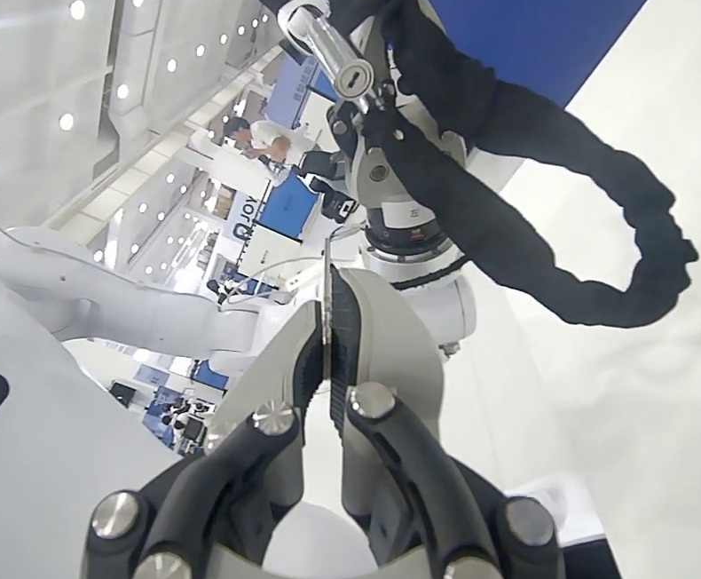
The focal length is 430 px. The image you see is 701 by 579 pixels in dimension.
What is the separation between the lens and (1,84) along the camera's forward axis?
10.967 ft

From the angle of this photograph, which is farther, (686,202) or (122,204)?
(122,204)

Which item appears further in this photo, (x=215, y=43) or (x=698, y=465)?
(x=215, y=43)

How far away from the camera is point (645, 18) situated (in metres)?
0.573

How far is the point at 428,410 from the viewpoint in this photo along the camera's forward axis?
0.098 metres

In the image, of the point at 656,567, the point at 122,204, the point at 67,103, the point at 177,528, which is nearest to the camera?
the point at 177,528

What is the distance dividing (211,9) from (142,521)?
275.19 inches

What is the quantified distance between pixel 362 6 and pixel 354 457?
0.657ft

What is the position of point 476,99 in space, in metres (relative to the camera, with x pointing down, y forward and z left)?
(-0.089, 0.205, -0.061)

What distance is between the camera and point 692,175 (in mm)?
417

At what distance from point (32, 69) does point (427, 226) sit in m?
4.880

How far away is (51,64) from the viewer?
149.53 inches

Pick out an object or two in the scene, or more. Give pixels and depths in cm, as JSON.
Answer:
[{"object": "keyhole", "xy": [350, 83], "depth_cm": 20.7}, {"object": "black fabric sleeve", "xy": [594, 303], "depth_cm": 25.3}]

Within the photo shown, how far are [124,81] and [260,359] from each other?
6.187 metres

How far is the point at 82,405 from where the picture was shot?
1.200 ft

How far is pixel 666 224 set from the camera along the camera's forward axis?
25.1 centimetres

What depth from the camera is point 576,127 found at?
8.64 inches

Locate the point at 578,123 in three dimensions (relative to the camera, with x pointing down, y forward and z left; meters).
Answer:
(-0.082, 0.219, -0.114)
